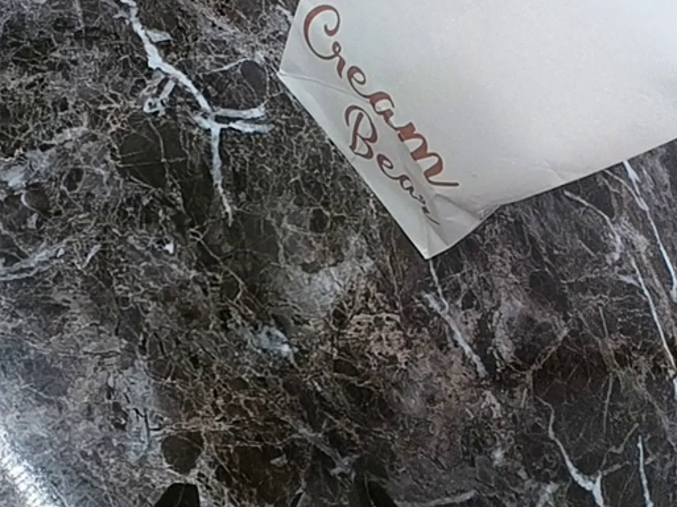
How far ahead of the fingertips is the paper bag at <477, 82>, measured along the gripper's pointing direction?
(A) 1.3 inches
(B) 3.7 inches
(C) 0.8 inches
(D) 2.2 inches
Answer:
(D)
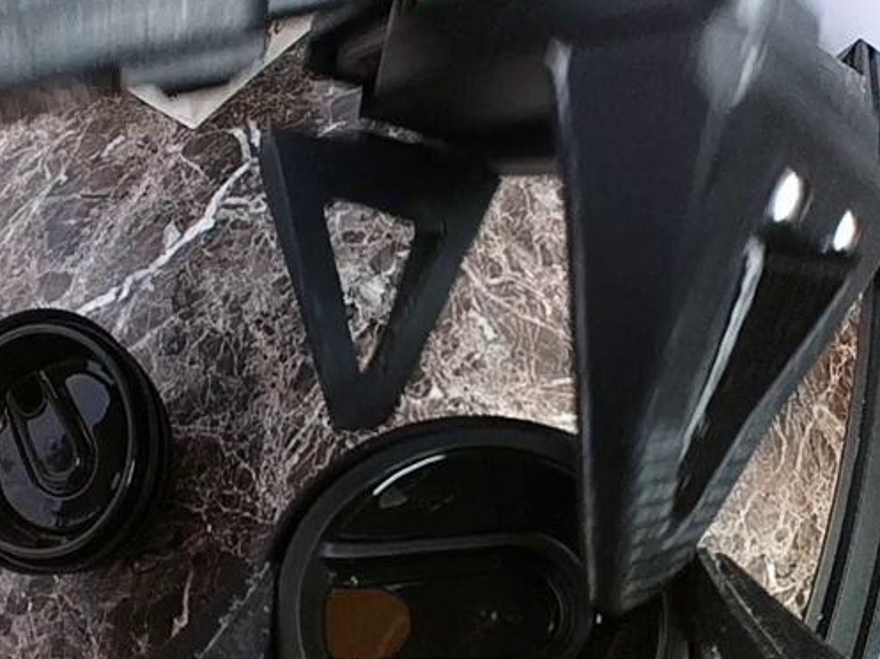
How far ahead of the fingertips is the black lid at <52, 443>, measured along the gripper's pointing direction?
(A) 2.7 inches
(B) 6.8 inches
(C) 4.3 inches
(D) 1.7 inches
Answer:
(A)
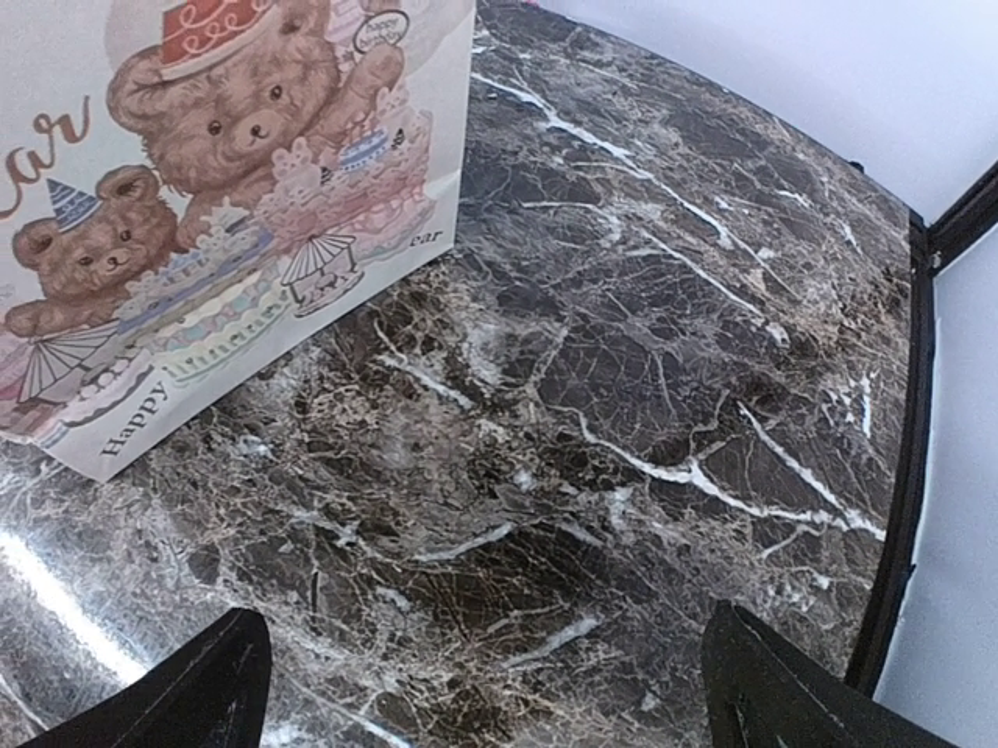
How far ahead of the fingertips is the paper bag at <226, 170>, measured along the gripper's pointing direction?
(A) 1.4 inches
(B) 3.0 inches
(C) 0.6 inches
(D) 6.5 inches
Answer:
(B)
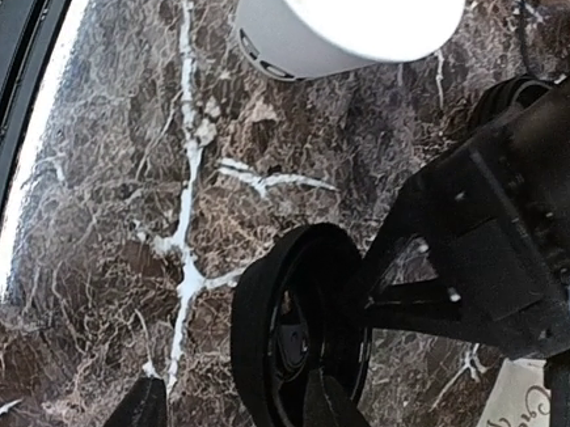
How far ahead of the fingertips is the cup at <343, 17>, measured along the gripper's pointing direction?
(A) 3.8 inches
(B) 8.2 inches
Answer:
(A)
